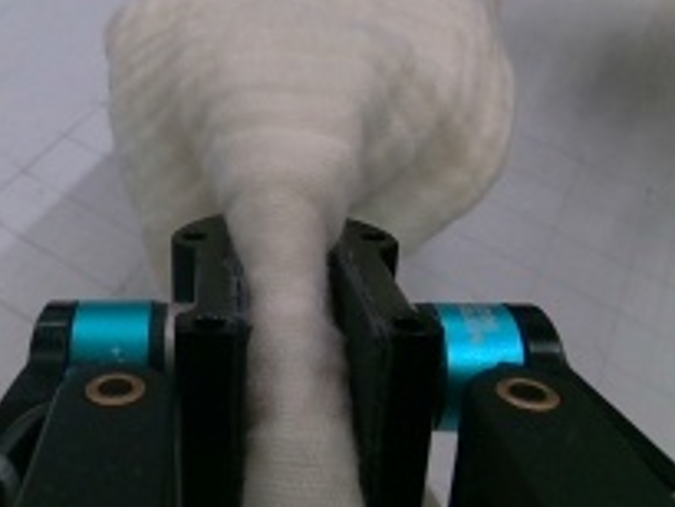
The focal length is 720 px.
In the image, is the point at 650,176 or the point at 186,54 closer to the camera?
the point at 186,54

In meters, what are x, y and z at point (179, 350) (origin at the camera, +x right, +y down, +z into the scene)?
(-0.017, 0.010, 0.075)

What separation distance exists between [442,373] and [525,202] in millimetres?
173

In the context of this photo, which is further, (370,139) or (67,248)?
(67,248)

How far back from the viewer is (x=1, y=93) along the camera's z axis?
0.22 m

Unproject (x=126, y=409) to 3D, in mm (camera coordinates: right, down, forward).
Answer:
(-20, 15, 64)

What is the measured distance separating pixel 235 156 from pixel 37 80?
0.15 meters

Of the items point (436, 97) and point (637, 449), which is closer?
point (637, 449)

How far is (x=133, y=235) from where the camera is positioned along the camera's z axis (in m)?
0.20

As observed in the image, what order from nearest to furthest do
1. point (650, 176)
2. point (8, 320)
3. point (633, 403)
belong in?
point (8, 320) → point (633, 403) → point (650, 176)

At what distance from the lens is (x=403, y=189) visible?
0.15 metres

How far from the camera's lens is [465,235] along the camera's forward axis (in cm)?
22.9

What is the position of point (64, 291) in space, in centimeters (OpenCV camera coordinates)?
(-7.1, 1.0, 17.7)

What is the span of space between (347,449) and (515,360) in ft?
0.07

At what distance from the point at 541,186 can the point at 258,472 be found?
191 millimetres

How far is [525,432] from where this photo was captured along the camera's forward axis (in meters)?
0.07

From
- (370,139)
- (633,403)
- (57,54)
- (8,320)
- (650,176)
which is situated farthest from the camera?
(650,176)

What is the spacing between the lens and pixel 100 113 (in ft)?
0.73

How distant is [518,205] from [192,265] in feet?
0.55

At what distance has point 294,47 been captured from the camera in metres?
0.12

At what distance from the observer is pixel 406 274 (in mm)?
212

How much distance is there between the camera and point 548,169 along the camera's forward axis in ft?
0.85

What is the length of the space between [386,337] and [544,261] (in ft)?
0.53
